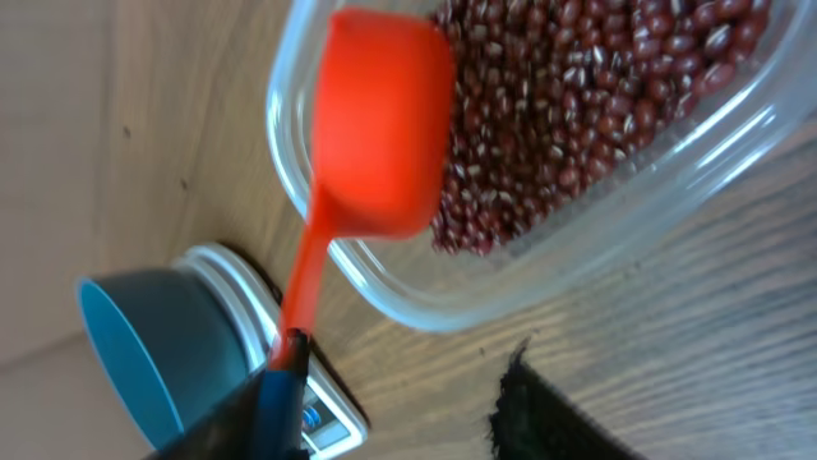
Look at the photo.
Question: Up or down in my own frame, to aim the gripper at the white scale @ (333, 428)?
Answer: down

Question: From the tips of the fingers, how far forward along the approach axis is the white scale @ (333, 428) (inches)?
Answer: 6.2 inches

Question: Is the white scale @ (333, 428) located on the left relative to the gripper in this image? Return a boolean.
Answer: true

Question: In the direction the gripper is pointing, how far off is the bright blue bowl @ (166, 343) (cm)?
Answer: 14.4 centimeters

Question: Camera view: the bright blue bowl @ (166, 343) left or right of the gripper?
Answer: left

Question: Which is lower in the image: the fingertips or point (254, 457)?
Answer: point (254, 457)

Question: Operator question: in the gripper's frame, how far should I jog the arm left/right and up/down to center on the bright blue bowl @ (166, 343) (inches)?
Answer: left 6.3 inches and down 4.4 inches

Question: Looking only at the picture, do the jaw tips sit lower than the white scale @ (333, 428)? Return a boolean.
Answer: false

